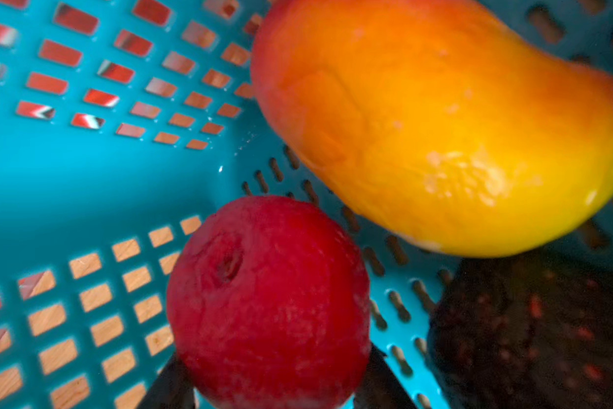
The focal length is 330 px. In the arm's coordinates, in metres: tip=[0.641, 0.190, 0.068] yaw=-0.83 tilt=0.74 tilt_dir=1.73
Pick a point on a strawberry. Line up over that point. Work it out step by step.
Strawberry: at (268, 317)
Spot straight below the gripper: (272, 356)
Gap right in the image ≈ 0.010 m
Gap up in the image ≈ 0.020 m
Image right, in the arm's axes = (cos(yaw), sin(yaw)) = (cos(-0.83), sin(-0.83)) = (0.675, -0.738)
Image up, in the arm's axes = (-sin(yaw), cos(yaw)) = (0.738, 0.675)
Move = gap right * image right + gap up * image up = 0.010 * (0.675, -0.738) + 0.020 * (0.738, 0.675) = (0.022, 0.006) m
Target = tip + move = (0.641, 0.190) + (0.022, 0.006) = (0.663, 0.196) m
Distance to move = sqrt(0.022^2 + 0.006^2) = 0.023 m
Already lined up (within 0.02 m)? 0.023 >= 0.02, so no
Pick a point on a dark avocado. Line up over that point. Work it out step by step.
Dark avocado: at (582, 343)
Spot straight below the gripper: (272, 356)
Gap right in the image ≈ 0.064 m
Gap up in the image ≈ 0.026 m
Image right, in the arm's axes = (cos(yaw), sin(yaw)) = (cos(-0.83), sin(-0.83)) = (0.675, -0.738)
Image up, in the arm's axes = (-sin(yaw), cos(yaw)) = (0.738, 0.675)
Move = gap right * image right + gap up * image up = 0.064 * (0.675, -0.738) + 0.026 * (0.738, 0.675) = (0.062, -0.030) m
Target = tip + move = (0.641, 0.190) + (0.062, -0.030) = (0.703, 0.160) m
Distance to move = sqrt(0.062^2 + (-0.030)^2) = 0.069 m
Already lined up (within 0.02 m)? 0.069 >= 0.02, so no
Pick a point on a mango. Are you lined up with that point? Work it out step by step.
Mango: at (428, 107)
Spot straight below the gripper: (272, 356)
Gap right in the image ≈ 0.040 m
Gap up in the image ≈ 0.063 m
Image right, in the arm's axes = (cos(yaw), sin(yaw)) = (cos(-0.83), sin(-0.83)) = (0.675, -0.738)
Image up, in the arm's axes = (-sin(yaw), cos(yaw)) = (0.738, 0.675)
Move = gap right * image right + gap up * image up = 0.040 * (0.675, -0.738) + 0.063 * (0.738, 0.675) = (0.073, 0.013) m
Target = tip + move = (0.641, 0.190) + (0.073, 0.013) = (0.714, 0.203) m
Distance to move = sqrt(0.073^2 + 0.013^2) = 0.074 m
Lined up (within 0.02 m)? 0.074 >= 0.02, so no
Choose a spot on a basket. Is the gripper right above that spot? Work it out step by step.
Basket: at (19, 189)
Spot straight below the gripper: (272, 356)
Gap right in the image ≈ -0.073 m
Gap up in the image ≈ 0.043 m
Image right, in the arm's axes = (cos(yaw), sin(yaw)) = (cos(-0.83), sin(-0.83)) = (0.675, -0.738)
Image up, in the arm's axes = (-sin(yaw), cos(yaw)) = (0.738, 0.675)
Move = gap right * image right + gap up * image up = -0.073 * (0.675, -0.738) + 0.043 * (0.738, 0.675) = (-0.018, 0.083) m
Target = tip + move = (0.641, 0.190) + (-0.018, 0.083) = (0.623, 0.273) m
Distance to move = sqrt((-0.018)^2 + 0.083^2) = 0.085 m
Lined up (within 0.02 m)? 0.085 >= 0.02, so no
